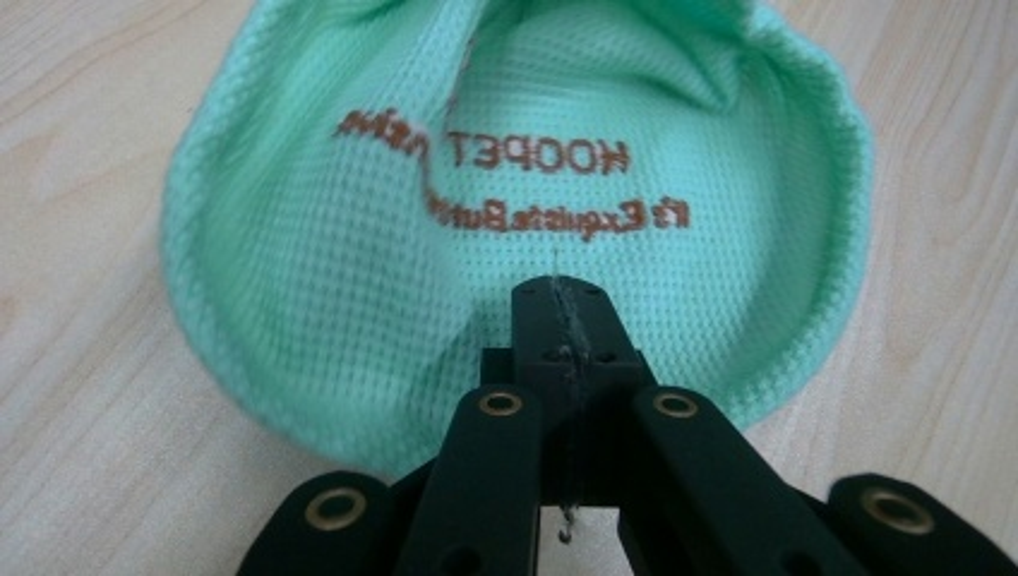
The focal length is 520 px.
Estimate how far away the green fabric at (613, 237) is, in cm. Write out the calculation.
Actual span ≈ 14.8 cm
Edge pixels: (164, 237), (865, 237)
Span in the image = 865 - 164 = 701 px
Distance from the camera = focal length × actual span / span in the image = 520 × 14.8 / 701 = 11.0 cm
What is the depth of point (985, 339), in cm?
13.2
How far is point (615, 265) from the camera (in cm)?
10.0
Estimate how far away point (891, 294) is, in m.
0.131
